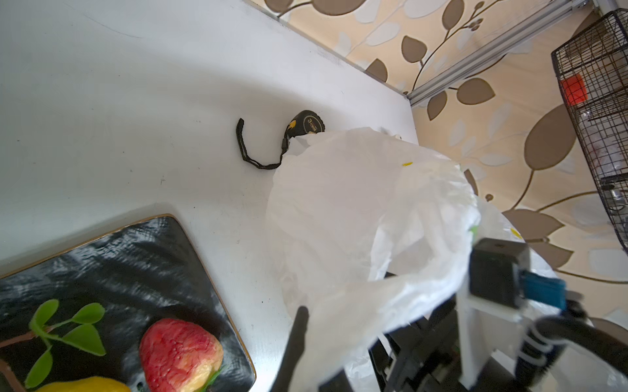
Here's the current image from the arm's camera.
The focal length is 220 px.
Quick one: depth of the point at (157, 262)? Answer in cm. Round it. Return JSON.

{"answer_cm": 21}

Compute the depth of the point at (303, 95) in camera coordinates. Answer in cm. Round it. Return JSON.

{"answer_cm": 42}

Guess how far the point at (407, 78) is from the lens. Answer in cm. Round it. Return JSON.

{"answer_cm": 67}

